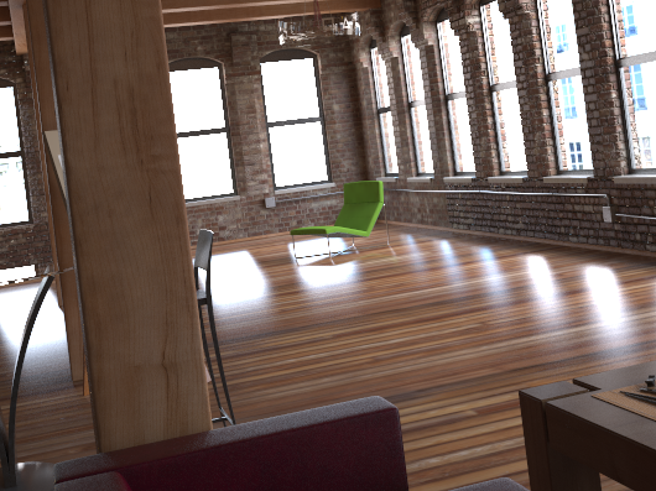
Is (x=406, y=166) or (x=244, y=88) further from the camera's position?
(x=244, y=88)

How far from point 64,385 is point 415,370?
238cm

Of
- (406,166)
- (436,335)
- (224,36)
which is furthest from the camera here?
(224,36)

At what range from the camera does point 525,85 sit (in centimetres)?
1116

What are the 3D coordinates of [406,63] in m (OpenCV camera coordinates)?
(1.09, -2.54, 15.20)

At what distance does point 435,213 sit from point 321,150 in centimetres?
335

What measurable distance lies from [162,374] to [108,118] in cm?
69

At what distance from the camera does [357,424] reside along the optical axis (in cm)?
291

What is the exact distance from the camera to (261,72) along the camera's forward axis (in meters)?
17.0

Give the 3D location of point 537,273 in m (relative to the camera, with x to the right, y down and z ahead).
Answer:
(1.76, 0.24, 9.16)

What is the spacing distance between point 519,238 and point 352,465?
9.22 m

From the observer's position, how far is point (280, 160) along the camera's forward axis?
56.1 feet

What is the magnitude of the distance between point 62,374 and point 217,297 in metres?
3.02

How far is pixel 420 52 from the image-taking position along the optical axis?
46.2 feet

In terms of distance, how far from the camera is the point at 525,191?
11578 millimetres

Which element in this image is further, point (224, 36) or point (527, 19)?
point (224, 36)

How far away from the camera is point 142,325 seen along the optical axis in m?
2.99

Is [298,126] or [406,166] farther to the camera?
[298,126]

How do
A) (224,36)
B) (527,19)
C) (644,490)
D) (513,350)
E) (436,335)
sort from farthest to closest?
(224,36) → (527,19) → (436,335) → (513,350) → (644,490)

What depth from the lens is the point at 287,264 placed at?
41.6 feet

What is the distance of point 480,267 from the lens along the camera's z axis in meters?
10.0

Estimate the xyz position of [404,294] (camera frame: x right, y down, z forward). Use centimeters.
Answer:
(62, 40, 903)

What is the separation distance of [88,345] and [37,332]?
7186mm
